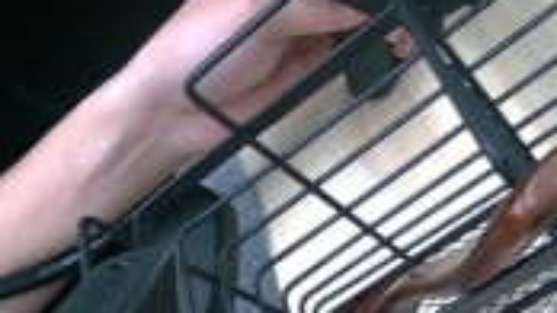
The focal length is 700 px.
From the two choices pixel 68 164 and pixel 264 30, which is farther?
pixel 68 164

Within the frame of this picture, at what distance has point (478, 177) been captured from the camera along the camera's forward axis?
274 millimetres

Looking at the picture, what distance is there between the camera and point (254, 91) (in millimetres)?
303

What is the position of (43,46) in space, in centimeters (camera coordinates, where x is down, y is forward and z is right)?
(-17.3, 116.5, -37.4)

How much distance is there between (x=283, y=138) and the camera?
1.232 ft

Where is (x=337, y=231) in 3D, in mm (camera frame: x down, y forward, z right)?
(35, 323, 28)

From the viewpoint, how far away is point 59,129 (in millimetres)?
329

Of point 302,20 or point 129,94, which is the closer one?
point 302,20

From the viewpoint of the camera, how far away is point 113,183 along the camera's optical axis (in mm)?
326

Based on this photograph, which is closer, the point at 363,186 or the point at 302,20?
the point at 302,20

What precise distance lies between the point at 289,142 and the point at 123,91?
0.328ft

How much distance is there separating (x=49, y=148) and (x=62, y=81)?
3.051ft

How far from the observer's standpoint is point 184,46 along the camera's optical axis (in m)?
0.290

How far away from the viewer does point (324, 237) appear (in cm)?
32.5

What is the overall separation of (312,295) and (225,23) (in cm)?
12.3

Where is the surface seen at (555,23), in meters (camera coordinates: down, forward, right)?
(-0.056, 0.297, 0.118)

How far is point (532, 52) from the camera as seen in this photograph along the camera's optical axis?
29.9cm

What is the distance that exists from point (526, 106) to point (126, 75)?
0.556 ft

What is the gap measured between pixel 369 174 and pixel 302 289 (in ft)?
0.205

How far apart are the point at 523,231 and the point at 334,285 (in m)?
0.190

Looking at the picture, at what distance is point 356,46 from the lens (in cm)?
18.0
